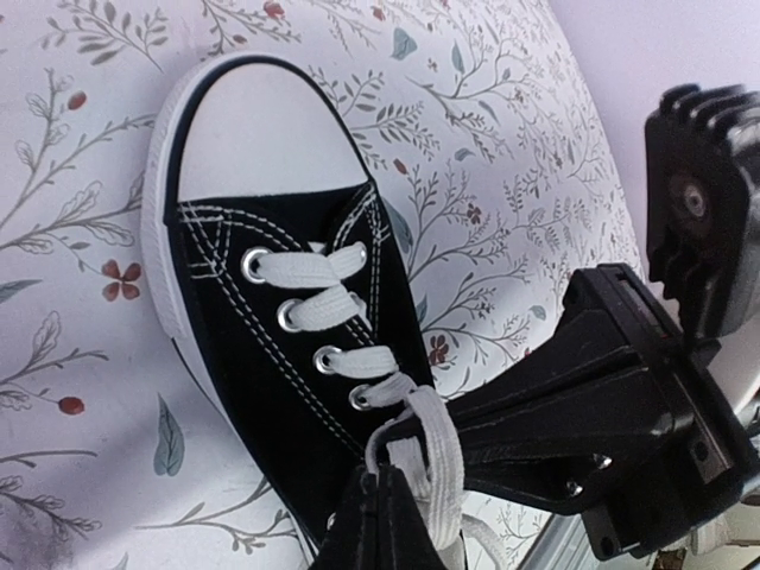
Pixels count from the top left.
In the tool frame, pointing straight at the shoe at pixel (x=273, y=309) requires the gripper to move up.
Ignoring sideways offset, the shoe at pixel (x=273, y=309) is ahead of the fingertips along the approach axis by 2.9 centimeters.
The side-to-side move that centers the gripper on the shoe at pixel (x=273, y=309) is 2.8 centimeters left.
